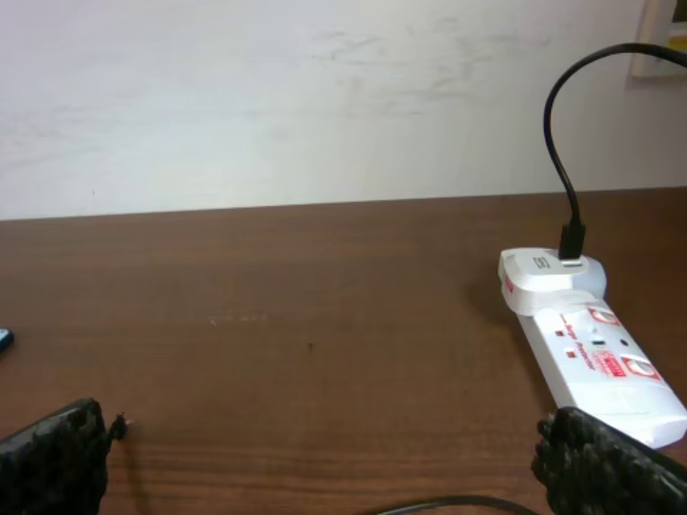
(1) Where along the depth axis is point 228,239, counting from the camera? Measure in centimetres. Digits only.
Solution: 55.0
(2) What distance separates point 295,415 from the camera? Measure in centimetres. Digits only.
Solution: 31.4
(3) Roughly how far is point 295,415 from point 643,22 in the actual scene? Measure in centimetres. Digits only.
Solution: 55.2
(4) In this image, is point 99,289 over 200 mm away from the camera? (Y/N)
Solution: Y
